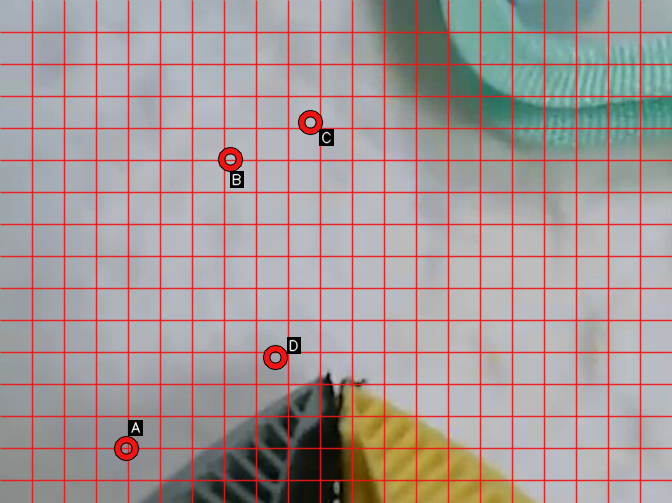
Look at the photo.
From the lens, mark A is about 17.3 cm away.
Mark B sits 18.3 cm from the camera.
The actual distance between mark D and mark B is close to 4.7 cm.
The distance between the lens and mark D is 17.2 cm.
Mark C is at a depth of 18.2 cm.
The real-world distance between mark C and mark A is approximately 8.3 cm.
